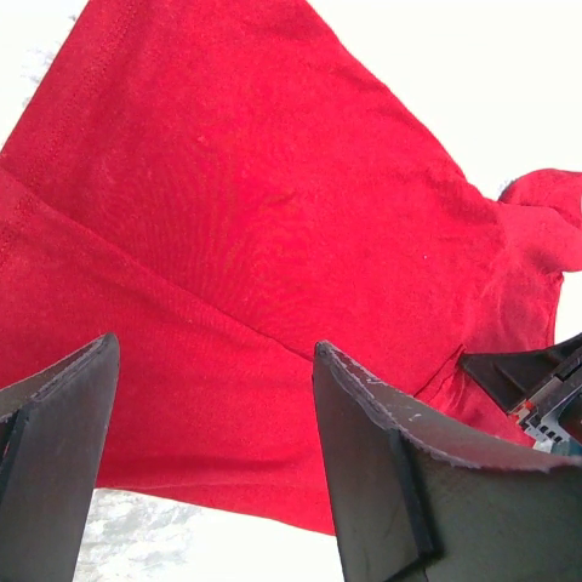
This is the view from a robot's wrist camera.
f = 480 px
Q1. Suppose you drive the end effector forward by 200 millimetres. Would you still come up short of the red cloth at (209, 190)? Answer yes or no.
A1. No.

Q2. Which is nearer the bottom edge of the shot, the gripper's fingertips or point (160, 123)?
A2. The gripper's fingertips.

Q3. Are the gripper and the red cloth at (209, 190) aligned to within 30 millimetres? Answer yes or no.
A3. No.

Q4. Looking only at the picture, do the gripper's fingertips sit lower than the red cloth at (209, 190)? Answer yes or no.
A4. Yes.

